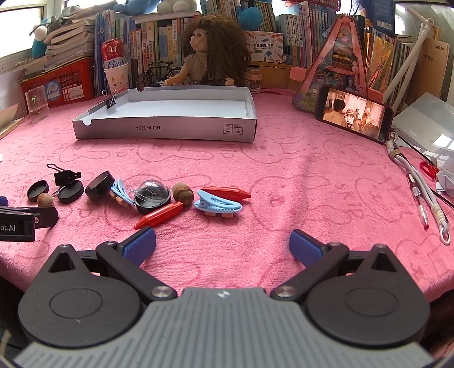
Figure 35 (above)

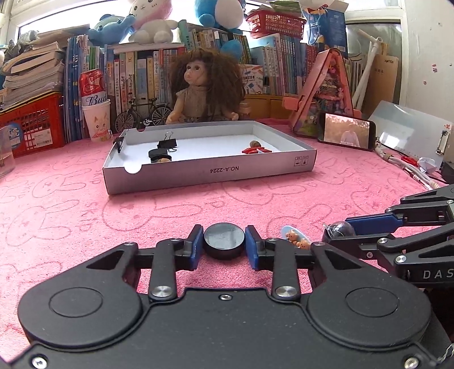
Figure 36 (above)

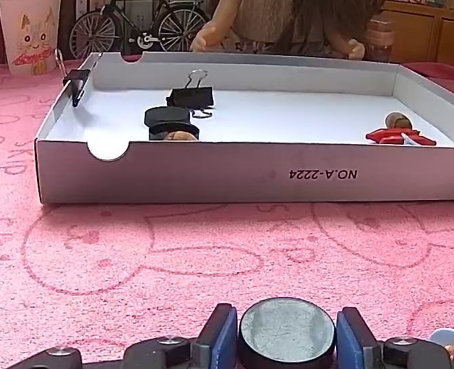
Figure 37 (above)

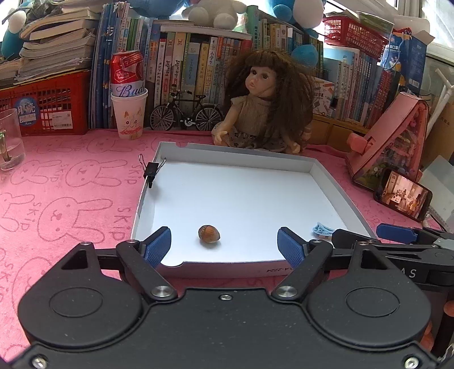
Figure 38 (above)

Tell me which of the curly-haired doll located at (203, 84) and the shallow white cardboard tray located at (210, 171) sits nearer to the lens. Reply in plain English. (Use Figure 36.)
the shallow white cardboard tray
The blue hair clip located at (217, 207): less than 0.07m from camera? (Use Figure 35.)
no
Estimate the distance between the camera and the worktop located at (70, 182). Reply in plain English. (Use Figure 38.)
It's 0.264m away.
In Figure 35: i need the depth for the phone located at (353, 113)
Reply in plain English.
Roughly 0.356m.
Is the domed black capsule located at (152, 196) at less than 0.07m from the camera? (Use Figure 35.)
no
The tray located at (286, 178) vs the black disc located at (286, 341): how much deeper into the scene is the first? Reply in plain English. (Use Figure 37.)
My estimate is 0.103m.
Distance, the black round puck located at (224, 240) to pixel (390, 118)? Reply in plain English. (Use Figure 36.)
Around 0.742m, point to point.
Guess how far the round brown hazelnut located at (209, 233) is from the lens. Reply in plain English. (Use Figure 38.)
I'd say 0.222m.
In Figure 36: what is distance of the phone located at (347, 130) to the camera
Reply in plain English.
It's roughly 0.463m from the lens.
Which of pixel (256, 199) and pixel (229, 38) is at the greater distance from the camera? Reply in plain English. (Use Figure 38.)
Pixel (229, 38) is deeper.
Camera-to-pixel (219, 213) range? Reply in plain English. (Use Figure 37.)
Pixel (219, 213) sits about 0.253m away.
